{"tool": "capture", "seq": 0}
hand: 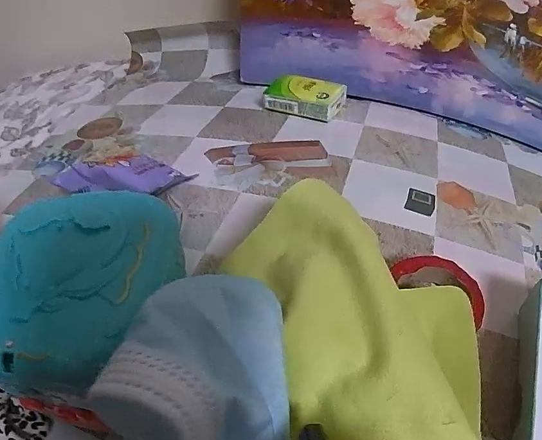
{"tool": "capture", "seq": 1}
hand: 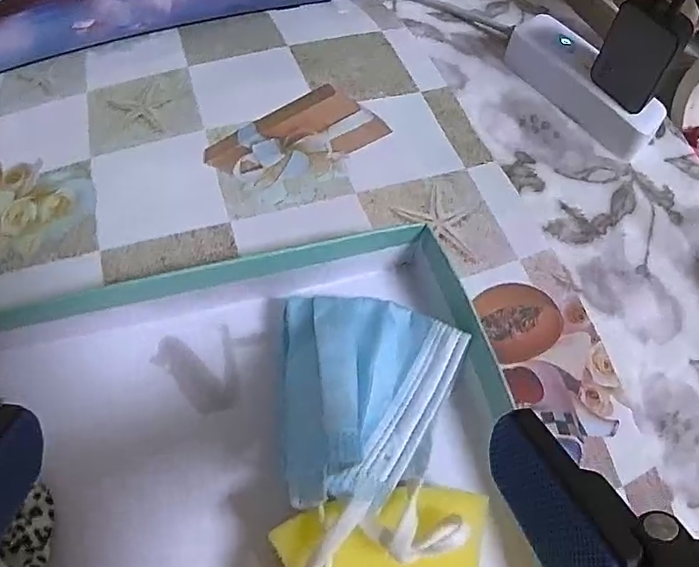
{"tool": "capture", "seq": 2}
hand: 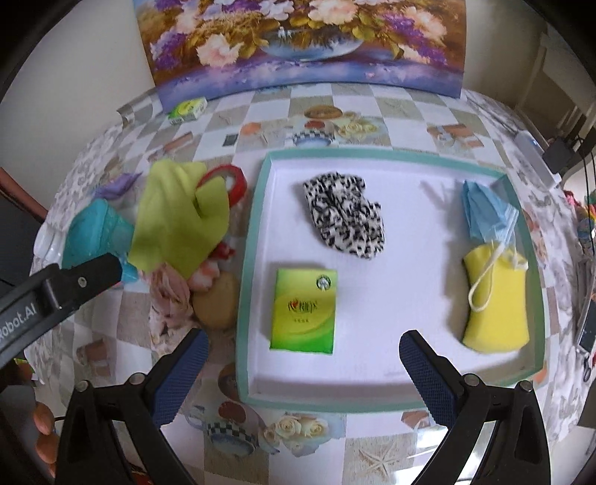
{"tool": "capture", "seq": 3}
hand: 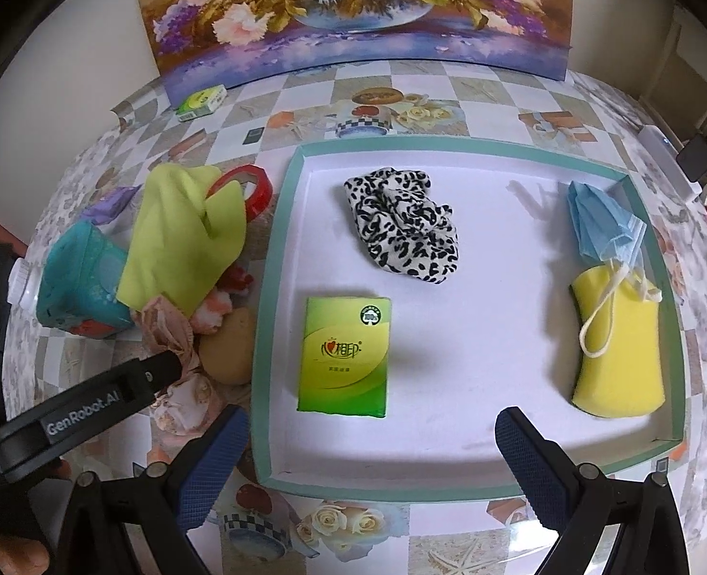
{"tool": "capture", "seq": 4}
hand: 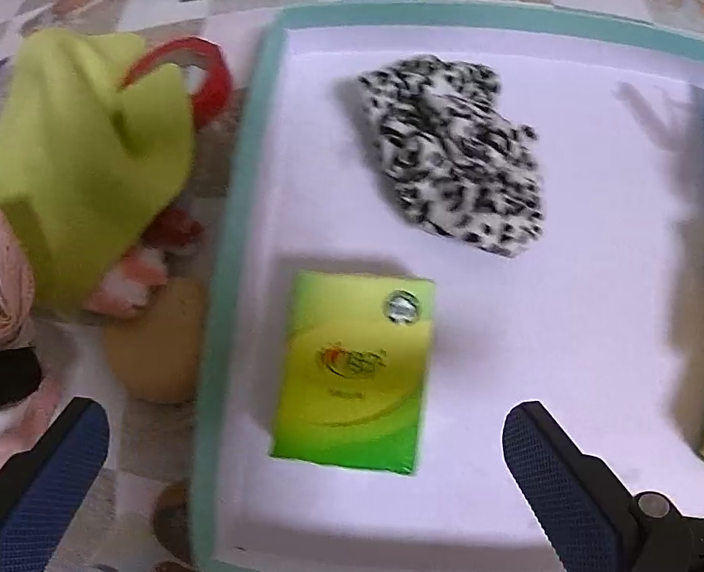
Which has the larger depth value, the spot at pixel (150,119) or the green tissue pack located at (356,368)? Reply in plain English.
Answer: The spot at pixel (150,119) is more distant.
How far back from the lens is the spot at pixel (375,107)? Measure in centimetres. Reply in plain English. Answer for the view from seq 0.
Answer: It's roughly 37.5 cm from the lens.
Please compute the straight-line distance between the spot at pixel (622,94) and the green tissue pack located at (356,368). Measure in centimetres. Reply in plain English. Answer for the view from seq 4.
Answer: My estimate is 18.4 cm.
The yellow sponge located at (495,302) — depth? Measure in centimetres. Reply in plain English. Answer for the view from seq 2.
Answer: The yellow sponge located at (495,302) sits about 14.2 cm away.
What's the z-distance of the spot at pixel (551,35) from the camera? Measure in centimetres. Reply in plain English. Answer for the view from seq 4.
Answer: That's 18.9 cm.
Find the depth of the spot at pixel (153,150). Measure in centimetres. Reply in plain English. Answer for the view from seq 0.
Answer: About 33.3 cm.
